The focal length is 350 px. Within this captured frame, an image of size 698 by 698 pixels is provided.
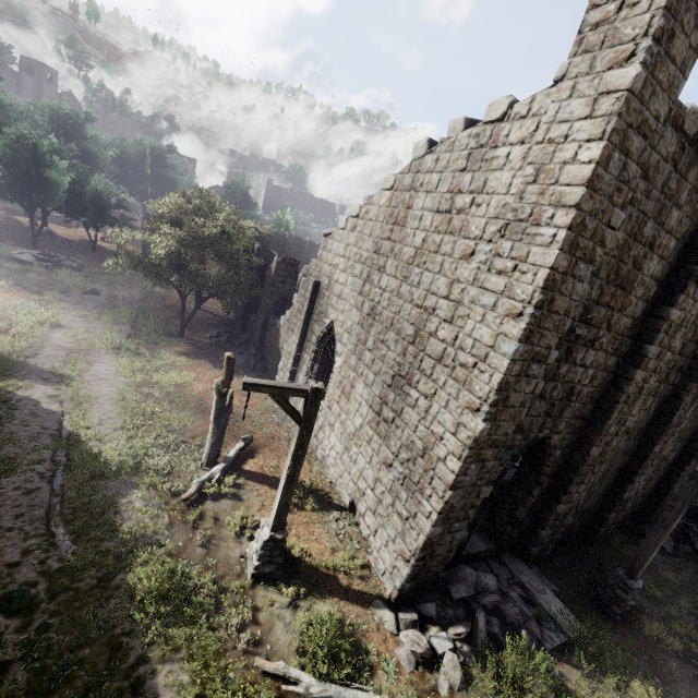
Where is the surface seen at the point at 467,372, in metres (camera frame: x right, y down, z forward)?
(2.44, 0.48, 7.20)

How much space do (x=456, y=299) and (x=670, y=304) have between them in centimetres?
525

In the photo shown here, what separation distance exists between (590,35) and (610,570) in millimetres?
14536

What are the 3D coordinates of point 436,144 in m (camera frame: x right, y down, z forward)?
(2.38, -5.53, 9.45)

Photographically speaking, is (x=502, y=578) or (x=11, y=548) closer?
(x=11, y=548)

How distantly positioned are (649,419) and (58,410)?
19463 mm

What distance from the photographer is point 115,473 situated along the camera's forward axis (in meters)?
9.44

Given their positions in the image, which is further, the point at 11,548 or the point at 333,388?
the point at 333,388

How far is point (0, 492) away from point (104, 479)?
2007 mm

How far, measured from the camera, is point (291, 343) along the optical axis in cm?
1552

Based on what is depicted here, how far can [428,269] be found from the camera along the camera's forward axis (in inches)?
352

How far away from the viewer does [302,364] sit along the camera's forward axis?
1512 cm

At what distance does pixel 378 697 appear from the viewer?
6078 mm

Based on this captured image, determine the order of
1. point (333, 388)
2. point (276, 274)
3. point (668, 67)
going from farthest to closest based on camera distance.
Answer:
1. point (276, 274)
2. point (333, 388)
3. point (668, 67)

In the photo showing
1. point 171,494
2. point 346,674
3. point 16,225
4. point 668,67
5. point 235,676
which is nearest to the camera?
point 668,67

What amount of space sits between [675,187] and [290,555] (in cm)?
1168

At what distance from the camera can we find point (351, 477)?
429 inches

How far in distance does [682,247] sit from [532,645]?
9.86 meters

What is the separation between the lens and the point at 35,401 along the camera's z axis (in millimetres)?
11453

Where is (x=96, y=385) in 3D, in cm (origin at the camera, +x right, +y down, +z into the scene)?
(-961, 139, 1328)

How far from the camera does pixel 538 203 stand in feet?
20.3

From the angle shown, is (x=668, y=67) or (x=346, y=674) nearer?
(x=668, y=67)

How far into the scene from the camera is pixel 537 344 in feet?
21.5
